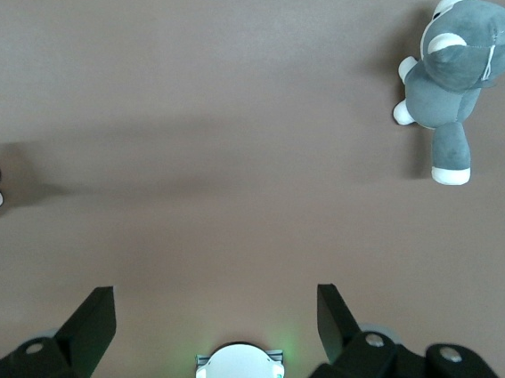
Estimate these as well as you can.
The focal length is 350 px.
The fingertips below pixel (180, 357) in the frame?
No.

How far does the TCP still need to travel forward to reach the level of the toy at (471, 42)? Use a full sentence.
The fingertips would draw level with the toy at (471, 42) after a forward move of 27.4 cm.

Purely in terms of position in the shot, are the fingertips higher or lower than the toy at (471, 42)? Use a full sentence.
The fingertips are lower in the shot.

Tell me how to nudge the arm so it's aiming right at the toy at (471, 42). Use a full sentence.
Centering the claw on the toy at (471, 42) means moving it 29.8 cm to the right and 18.1 cm up.

